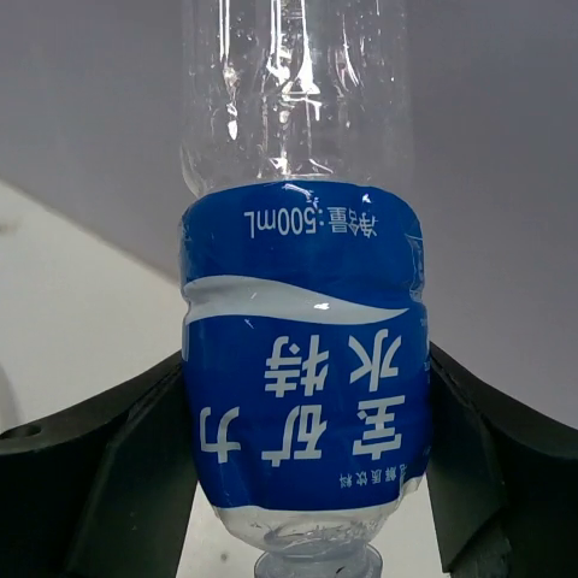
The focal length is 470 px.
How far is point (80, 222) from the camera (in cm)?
59.4
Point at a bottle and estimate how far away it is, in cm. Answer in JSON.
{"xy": [307, 343], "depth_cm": 9.6}
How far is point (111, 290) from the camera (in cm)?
56.3
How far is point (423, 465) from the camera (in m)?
0.109
